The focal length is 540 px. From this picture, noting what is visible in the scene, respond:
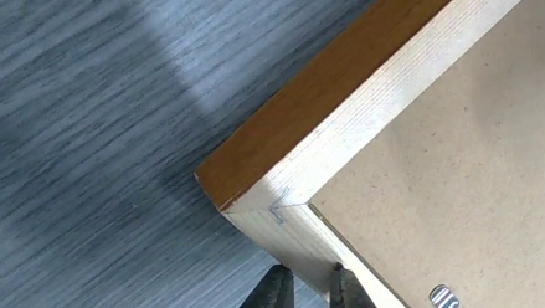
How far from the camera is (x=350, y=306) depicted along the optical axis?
4.14 inches

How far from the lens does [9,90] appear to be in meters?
0.11

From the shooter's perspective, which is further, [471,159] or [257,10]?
[471,159]

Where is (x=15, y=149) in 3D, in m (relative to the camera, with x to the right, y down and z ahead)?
(-0.051, -0.001, 0.113)

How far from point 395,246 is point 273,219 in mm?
57

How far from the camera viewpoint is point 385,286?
0.560 feet

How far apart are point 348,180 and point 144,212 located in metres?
0.05

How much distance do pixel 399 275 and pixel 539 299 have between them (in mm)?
100

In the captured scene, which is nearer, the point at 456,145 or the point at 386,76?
the point at 386,76

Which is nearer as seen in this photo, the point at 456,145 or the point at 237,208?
the point at 237,208

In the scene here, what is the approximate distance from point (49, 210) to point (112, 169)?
0.053ft

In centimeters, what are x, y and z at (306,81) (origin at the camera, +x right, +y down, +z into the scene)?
(0.8, -1.7, 12.9)

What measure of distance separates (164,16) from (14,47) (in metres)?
0.03

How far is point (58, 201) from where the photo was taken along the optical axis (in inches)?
4.78

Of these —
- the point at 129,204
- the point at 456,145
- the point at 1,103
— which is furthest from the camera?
the point at 456,145

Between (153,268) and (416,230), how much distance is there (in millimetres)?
81

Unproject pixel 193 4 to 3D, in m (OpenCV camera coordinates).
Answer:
(-0.016, -0.030, 0.114)

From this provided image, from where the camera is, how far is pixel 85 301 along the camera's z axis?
0.449 ft

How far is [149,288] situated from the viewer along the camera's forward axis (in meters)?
0.14

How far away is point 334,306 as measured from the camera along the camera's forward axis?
4.39 inches

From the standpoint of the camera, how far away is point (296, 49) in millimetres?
130

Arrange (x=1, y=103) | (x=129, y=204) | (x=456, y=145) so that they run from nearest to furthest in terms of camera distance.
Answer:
(x=1, y=103)
(x=129, y=204)
(x=456, y=145)

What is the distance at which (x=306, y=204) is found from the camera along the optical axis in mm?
127
